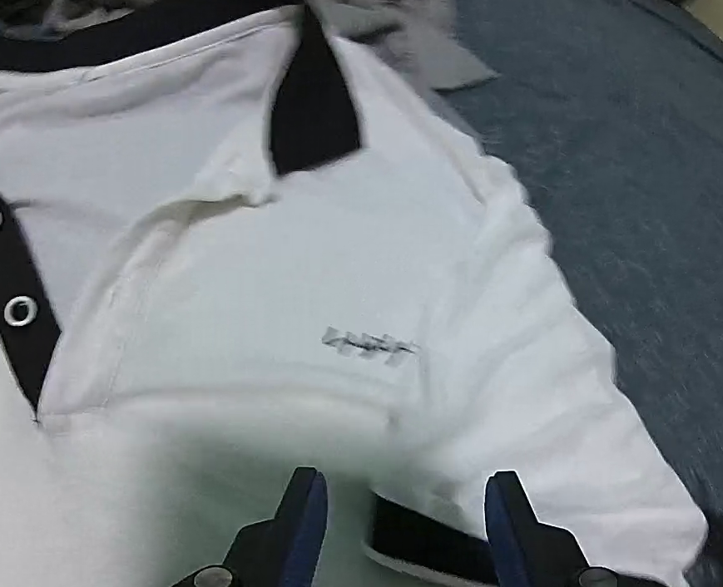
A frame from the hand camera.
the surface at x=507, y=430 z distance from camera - 18.3 centimeters
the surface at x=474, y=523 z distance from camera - 15.6 centimeters
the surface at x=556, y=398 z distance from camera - 19.8 centimeters
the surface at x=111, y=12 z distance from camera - 23.1 centimeters
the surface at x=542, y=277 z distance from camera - 23.0 centimeters
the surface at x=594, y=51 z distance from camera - 46.5 centimeters
